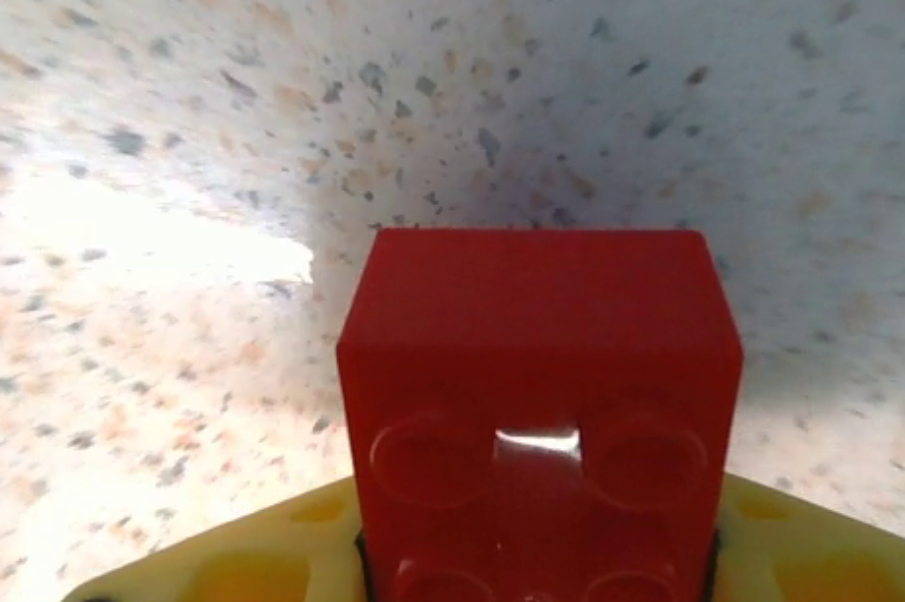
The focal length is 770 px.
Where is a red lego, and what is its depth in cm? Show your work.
Location: (540, 380)
Edge pixels: (355, 462), (723, 462)
Span in pixels = 723 − 355 = 368 px
Physical span ≈ 3.1 cm
Depth = focal length × physical span / span in pixels = 770 × 3.1 / 368 = 6.5 cm
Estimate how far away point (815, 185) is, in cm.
9.2
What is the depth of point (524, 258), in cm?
7.1
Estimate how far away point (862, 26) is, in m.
0.084
